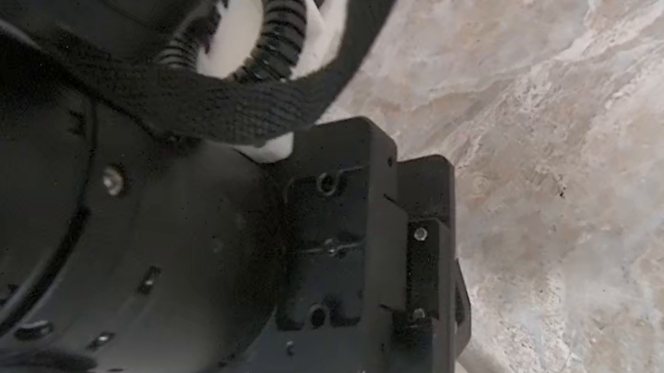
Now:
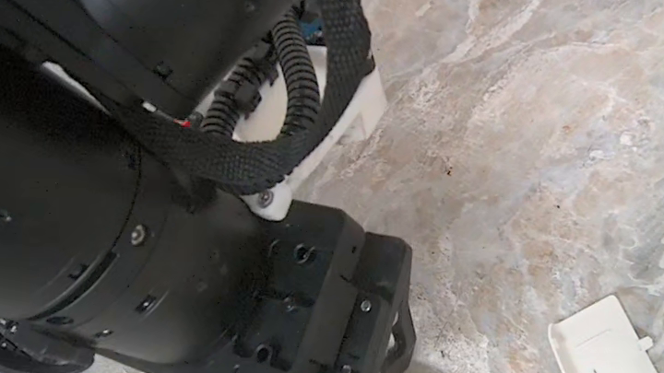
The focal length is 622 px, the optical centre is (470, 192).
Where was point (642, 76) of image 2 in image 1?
out of view
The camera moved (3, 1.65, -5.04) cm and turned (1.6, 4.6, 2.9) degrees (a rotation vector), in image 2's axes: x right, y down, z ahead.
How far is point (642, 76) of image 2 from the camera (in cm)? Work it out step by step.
Match in image 1: out of view, so can't triangulate
Depth by eye ~ 32.2 cm
